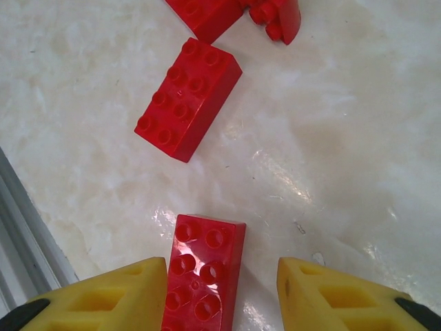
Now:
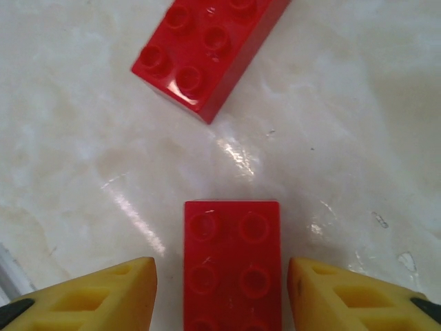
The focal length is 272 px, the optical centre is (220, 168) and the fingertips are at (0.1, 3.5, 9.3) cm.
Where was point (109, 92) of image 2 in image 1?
[126, 143]
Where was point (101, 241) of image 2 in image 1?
[118, 244]
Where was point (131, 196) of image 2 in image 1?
[137, 213]
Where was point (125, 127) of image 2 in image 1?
[135, 166]
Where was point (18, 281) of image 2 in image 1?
[67, 271]
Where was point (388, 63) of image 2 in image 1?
[304, 115]
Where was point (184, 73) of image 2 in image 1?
[162, 133]
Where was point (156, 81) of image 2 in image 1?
[148, 138]
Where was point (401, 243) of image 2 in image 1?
[314, 245]
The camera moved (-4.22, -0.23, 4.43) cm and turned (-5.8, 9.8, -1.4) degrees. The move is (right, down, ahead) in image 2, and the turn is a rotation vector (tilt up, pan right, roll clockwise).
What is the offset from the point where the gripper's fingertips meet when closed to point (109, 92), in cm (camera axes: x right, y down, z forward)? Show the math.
Match in image 1: (126, 143)
Lens distortion: small
Without the rotation = (126, 143) rotated by (5.8, -9.8, 1.4) degrees = (69, 109)
Disparity in x = 69 - 109 = -40 px
Pixels from centre = 69 - 220 = -151 px
Depth = (focal length · move right - pixels from centre · move ahead) / disparity = (272 · (-4.22) - (-151) · 4.43) / (-40) = (-1147.84 - (-668.93)) / (-40) = -478.91 / (-40) = 12.0 cm
Right of the camera = (x - centre x) · depth / focal length = (109 - 220) · 12.0 / 272 = -4.9 cm
Down from the camera = (y - centre y) · depth / focal length = (92 - 168) · 12.0 / 272 = -3.4 cm
Offset = (right, down, depth) - fingertips = (-4.9, -3.4, 12.0) - (0.1, 3.5, 9.3) = (-5.0, -6.9, 2.7) cm
If I closed now, would that point be between the fingertips? no
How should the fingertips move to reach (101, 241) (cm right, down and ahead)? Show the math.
Match in image 1: (118, 244)
Lens distortion: small
Without the rotation = (118, 244) rotated by (5.8, -9.8, 1.4) degrees = (62, 217)
Disparity in x = 62 - 101 = -39 px
Pixels from centre = 62 - 220 = -158 px
Depth = (focal length · move right - pixels from centre · move ahead) / disparity = (272 · (-4.22) - (-158) · 4.43) / (-39) = (-1147.84 - (-699.94)) / (-39) = -447.9 / (-39) = 11.5 cm
Right of the camera = (x - centre x) · depth / focal length = (101 - 220) · 11.5 / 272 = -5.0 cm
Down from the camera = (y - centre y) · depth / focal length = (241 - 168) · 11.5 / 272 = 3.1 cm
Offset = (right, down, depth) - fingertips = (-5.0, 3.1, 11.5) - (0.1, 3.5, 9.3) = (-5.1, -0.4, 2.2) cm
If I closed now, would that point be between the fingertips? no
